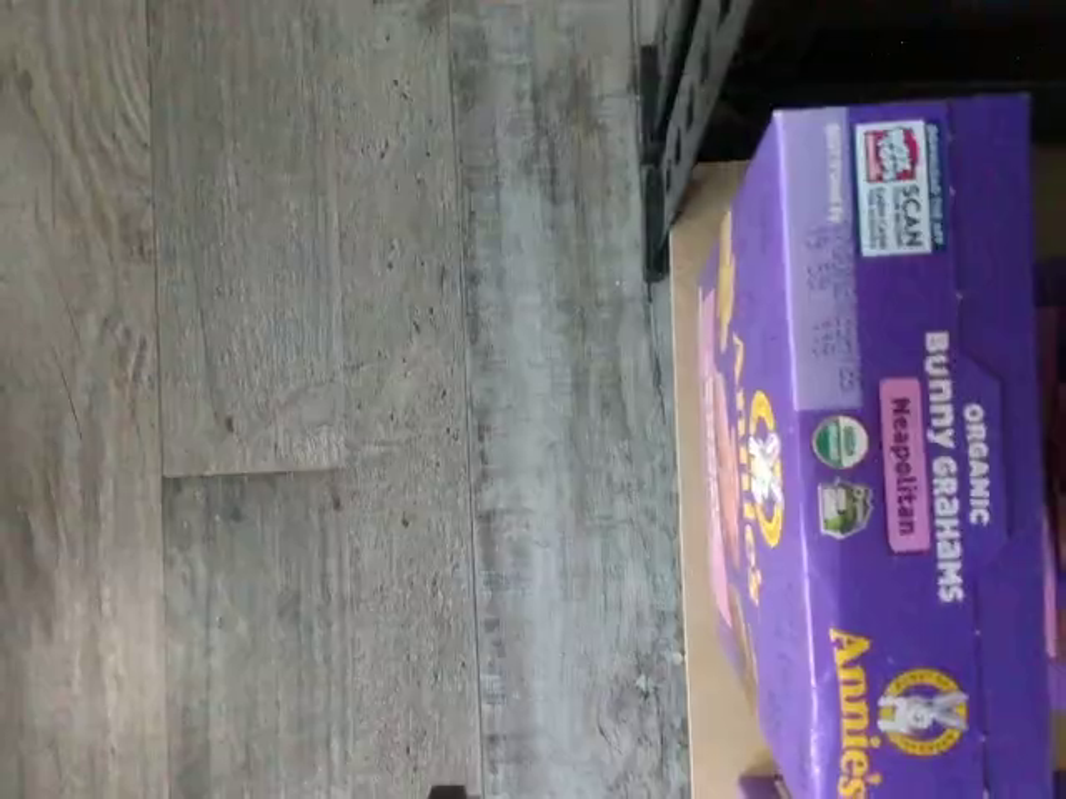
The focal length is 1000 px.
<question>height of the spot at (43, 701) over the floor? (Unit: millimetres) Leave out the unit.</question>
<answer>0</answer>
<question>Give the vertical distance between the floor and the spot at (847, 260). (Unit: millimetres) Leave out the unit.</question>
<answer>274</answer>
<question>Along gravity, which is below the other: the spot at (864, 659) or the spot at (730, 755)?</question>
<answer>spot at (730, 755)</answer>
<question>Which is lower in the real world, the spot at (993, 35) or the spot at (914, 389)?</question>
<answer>spot at (993, 35)</answer>
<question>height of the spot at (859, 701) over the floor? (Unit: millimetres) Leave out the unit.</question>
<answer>272</answer>
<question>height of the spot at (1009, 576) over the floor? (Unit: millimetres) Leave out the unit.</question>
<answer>274</answer>
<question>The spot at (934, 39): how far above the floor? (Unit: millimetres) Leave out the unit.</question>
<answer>137</answer>
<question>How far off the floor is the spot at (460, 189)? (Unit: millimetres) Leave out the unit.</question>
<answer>0</answer>
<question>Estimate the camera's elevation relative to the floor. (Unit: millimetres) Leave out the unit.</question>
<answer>460</answer>
